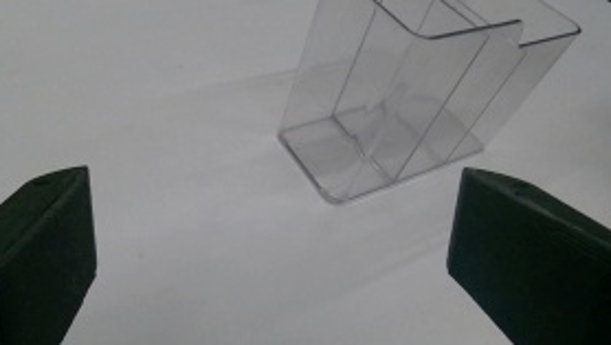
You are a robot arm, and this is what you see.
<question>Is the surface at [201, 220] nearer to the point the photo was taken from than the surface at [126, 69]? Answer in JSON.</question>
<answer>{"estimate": true}</answer>
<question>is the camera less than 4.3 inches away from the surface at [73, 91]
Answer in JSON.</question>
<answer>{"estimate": false}</answer>
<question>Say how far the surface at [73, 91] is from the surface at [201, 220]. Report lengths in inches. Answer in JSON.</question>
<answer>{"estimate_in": 4.5}</answer>
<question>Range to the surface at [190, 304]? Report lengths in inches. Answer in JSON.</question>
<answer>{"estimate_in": 7.7}</answer>
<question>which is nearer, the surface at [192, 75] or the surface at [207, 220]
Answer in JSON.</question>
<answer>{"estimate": "surface at [207, 220]"}</answer>
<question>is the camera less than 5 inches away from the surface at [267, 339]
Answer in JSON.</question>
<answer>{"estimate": false}</answer>
